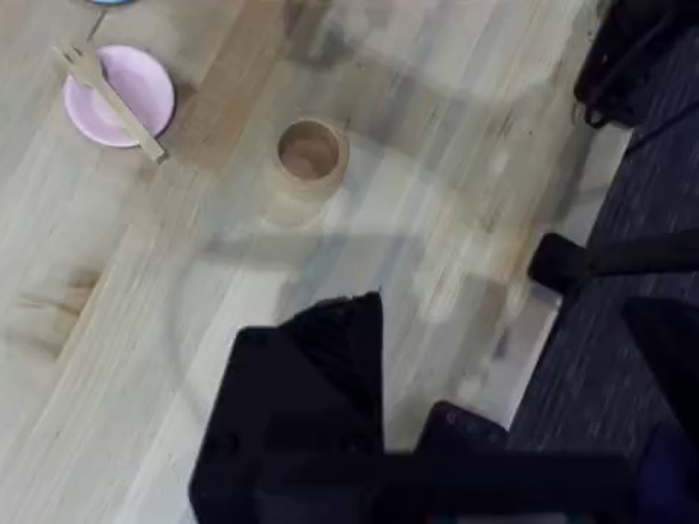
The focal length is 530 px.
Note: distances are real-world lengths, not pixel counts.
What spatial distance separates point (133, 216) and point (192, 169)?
59mm

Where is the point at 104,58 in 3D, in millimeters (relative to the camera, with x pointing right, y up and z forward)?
(-189, 157, 426)

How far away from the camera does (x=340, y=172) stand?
1.285ft

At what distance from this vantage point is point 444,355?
0.449 m

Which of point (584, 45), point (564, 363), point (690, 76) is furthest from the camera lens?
point (690, 76)

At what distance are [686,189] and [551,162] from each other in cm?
102.7

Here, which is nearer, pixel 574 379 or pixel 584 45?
pixel 584 45

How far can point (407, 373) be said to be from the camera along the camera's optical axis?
0.445 meters

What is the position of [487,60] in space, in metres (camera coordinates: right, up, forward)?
(0.123, 0.180, 0.468)

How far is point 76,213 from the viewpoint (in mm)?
425

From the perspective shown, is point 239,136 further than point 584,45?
No

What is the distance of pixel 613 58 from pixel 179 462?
19.57 inches

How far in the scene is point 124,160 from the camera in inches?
16.96

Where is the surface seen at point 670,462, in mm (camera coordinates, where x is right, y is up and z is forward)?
(731, -456, 1157)

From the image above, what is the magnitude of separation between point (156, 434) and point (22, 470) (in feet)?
0.318

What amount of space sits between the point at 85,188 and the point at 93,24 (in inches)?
5.16

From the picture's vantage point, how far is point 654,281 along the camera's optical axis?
48.35 inches

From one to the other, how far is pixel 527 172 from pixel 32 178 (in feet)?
1.328

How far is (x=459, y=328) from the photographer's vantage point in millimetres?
452

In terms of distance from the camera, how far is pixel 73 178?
42.6 centimetres

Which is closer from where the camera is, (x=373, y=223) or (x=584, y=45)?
(x=373, y=223)

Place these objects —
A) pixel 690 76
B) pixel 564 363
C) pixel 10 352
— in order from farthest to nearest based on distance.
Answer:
pixel 690 76 → pixel 564 363 → pixel 10 352

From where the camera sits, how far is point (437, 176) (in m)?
0.457
